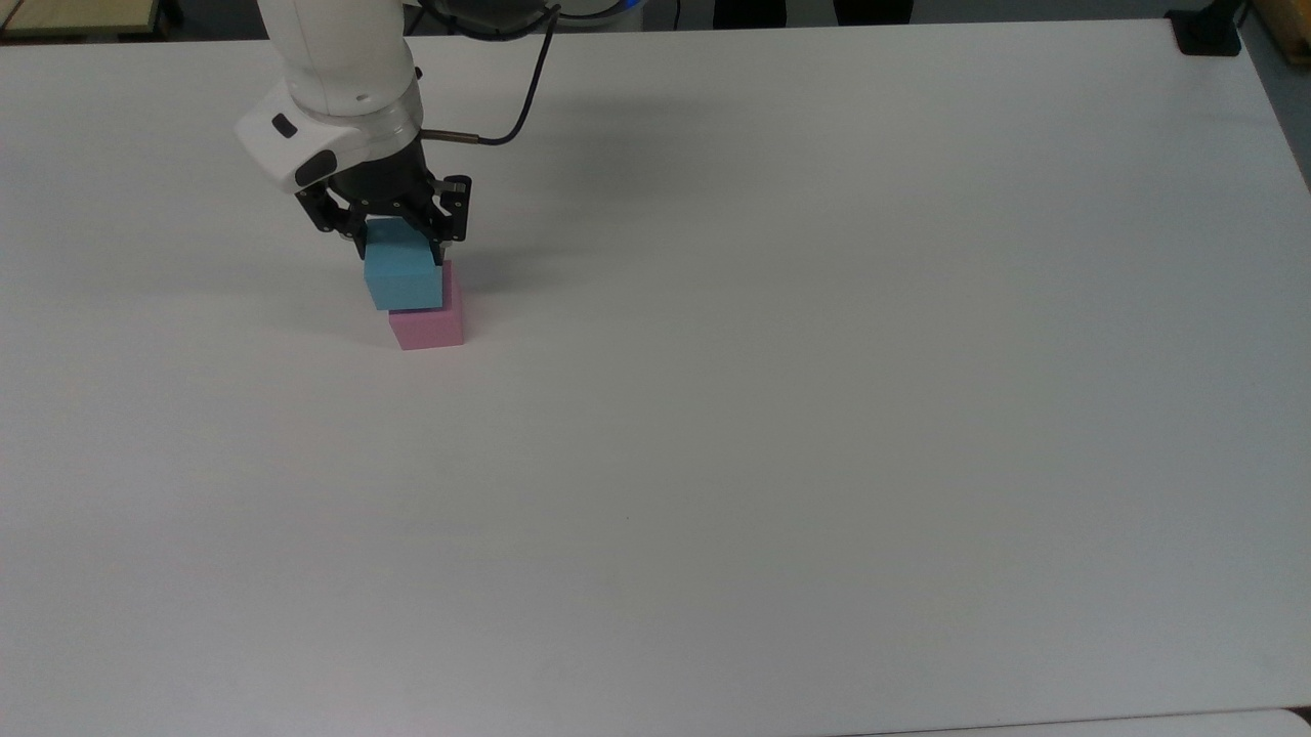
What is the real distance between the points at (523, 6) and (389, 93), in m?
0.110
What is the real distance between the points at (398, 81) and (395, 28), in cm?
4.3
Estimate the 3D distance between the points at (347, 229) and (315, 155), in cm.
16.8
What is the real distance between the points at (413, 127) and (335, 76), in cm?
8.4
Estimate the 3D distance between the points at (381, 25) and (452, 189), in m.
0.192
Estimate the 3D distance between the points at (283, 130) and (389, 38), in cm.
10.8
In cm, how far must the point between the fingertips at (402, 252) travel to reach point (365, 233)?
3.6
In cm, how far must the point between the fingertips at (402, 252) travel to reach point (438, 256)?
3.7
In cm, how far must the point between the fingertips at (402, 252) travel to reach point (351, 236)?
4.9
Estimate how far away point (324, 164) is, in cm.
63.9
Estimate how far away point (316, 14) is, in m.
0.544
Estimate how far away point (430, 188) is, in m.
0.747
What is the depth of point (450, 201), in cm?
76.2
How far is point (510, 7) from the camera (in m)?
0.624
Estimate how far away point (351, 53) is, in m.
0.574
